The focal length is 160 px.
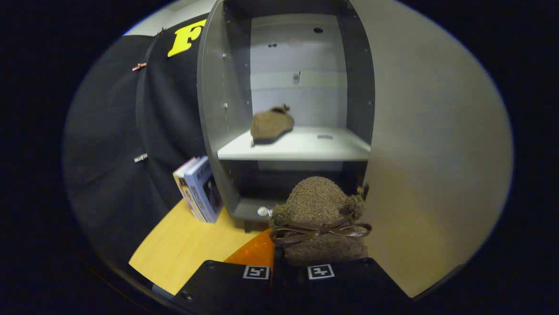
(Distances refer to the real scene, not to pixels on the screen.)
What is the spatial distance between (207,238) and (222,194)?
0.226 metres

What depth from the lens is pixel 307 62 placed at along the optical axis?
17.14 inches

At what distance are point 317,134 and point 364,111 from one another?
0.151 metres

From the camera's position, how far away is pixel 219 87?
1.055 ft

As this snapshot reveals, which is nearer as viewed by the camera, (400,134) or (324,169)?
(400,134)

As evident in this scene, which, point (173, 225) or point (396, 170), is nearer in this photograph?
point (396, 170)

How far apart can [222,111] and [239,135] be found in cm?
11.6

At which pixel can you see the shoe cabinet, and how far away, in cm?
[286, 78], 47.4 cm

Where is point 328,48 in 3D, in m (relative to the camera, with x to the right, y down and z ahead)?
(0.162, -0.438, 0.393)

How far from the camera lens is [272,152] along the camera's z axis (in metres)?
0.313

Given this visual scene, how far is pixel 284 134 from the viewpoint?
439 mm

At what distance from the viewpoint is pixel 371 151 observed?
270mm

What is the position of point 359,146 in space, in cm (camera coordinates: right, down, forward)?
(18.1, -3.0, 32.2)

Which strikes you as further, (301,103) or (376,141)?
(301,103)

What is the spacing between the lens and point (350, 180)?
433 mm

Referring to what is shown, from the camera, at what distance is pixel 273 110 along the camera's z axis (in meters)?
0.404

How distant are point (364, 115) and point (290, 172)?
0.350m

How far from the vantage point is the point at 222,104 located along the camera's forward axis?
1.122 ft
